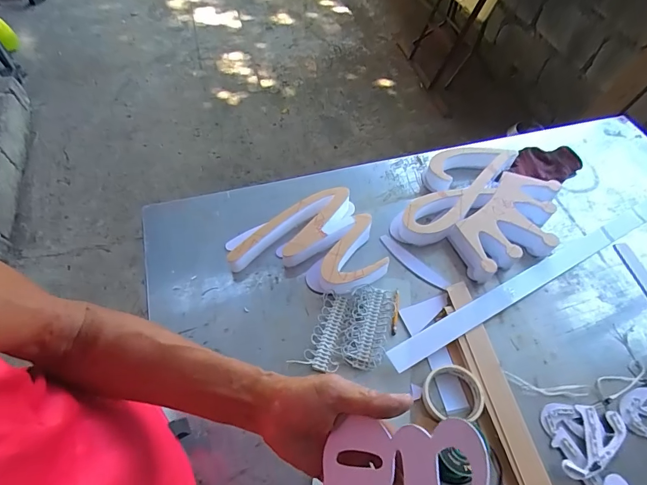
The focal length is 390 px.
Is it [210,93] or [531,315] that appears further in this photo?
[210,93]

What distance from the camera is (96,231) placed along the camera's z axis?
5.488ft

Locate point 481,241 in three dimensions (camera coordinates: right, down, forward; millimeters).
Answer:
(307, -2, 774)

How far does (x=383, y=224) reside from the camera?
817 mm

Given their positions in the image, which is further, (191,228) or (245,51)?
(245,51)

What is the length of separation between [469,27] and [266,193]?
75.84 inches

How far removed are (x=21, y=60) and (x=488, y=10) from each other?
2.520m

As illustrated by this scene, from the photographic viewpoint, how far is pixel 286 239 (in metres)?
0.776

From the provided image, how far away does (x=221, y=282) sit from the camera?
29.06 inches

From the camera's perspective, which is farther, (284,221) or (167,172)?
(167,172)

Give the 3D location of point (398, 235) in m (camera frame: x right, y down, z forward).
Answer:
(0.151, -0.014, 0.803)

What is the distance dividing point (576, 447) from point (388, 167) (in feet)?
2.016

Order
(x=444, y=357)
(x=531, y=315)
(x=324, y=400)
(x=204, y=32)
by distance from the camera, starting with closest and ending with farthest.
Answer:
(x=324, y=400) → (x=444, y=357) → (x=531, y=315) → (x=204, y=32)

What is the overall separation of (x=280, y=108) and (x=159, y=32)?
934 mm

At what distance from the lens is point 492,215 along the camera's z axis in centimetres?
79.0

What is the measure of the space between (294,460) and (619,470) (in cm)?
53.8

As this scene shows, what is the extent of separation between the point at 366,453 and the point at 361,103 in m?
2.283

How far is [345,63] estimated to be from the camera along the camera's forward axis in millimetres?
2631

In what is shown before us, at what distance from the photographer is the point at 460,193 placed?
2.715ft

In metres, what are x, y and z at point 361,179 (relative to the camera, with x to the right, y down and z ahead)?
(0.084, -0.140, 0.882)

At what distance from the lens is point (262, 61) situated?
7.952 feet

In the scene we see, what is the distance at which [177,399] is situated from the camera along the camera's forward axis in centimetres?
36.9

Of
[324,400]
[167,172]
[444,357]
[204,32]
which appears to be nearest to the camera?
[324,400]
